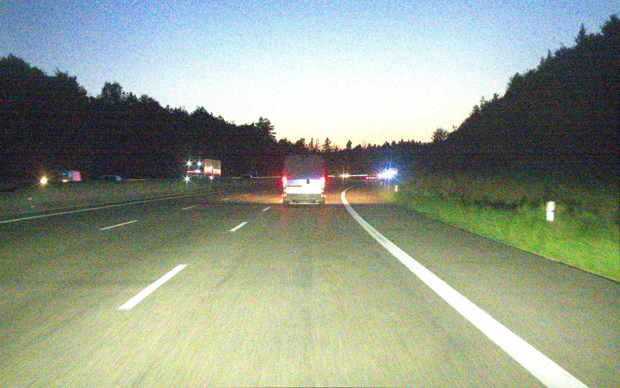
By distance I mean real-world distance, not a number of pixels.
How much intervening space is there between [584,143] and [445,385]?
43987 mm

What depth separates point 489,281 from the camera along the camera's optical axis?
16.4m

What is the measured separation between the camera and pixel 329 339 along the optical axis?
1032cm

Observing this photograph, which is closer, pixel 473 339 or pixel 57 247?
pixel 473 339

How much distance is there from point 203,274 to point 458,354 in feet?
25.5

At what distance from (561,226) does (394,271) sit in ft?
24.8

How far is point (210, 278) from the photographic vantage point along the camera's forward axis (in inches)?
636

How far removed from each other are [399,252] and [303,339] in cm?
1193

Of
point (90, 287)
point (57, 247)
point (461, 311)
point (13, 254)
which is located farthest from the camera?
point (57, 247)

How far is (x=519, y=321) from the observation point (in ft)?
39.1

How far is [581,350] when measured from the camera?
989 cm

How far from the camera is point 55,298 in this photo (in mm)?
13525

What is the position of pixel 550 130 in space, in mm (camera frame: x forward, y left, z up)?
(62806, -13778, 3379)

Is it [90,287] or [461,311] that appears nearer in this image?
[461,311]

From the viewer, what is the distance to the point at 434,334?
10.9m

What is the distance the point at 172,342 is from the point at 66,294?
4.32 m

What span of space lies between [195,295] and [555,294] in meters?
4.75

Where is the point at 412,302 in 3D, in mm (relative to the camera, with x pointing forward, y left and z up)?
(13563, -1282, -1367)

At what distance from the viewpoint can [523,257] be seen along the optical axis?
2122 centimetres

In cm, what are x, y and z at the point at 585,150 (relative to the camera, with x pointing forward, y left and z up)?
(4723, -1187, 168)

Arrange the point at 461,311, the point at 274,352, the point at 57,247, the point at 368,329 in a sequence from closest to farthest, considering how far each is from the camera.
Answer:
the point at 274,352
the point at 368,329
the point at 461,311
the point at 57,247

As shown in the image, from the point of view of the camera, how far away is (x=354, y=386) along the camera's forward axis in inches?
320

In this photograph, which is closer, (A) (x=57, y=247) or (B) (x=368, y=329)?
(B) (x=368, y=329)
